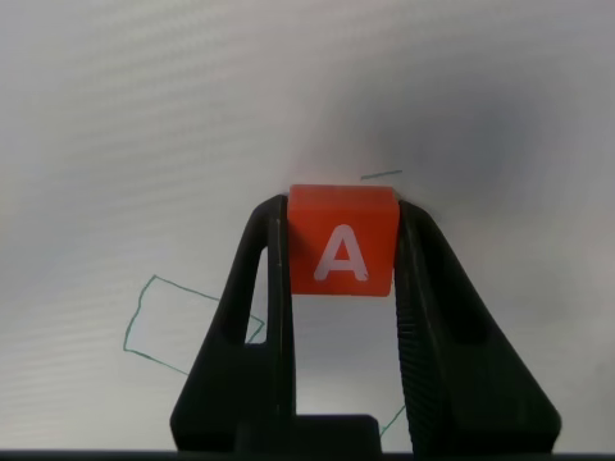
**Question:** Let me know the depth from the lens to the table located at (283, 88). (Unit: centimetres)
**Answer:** Approximately 11.0 centimetres.

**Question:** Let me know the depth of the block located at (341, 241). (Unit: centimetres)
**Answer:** Approximately 11.2 centimetres.

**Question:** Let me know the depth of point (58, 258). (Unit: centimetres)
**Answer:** Approximately 13.8 centimetres.

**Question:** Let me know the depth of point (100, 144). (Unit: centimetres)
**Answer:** Approximately 11.9 centimetres.

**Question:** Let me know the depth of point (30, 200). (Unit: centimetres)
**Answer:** Approximately 12.8 centimetres.

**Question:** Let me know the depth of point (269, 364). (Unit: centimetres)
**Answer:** Approximately 7.5 centimetres.

